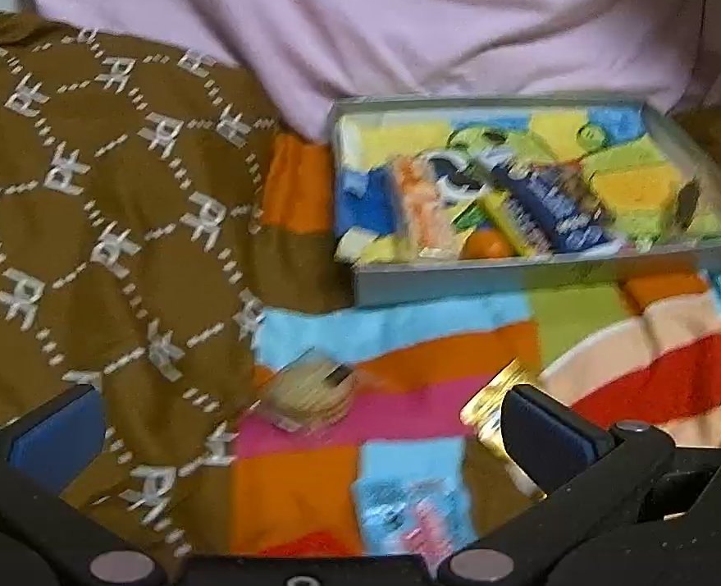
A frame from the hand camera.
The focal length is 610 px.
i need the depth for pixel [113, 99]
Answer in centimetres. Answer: Its depth is about 41.1 centimetres.
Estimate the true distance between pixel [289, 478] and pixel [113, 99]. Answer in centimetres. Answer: I'd say 29.4 centimetres.
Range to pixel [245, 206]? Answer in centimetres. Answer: Close to 44.3 centimetres.
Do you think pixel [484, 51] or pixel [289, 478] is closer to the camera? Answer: That's pixel [289, 478].
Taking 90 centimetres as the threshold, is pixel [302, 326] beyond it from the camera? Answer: No.
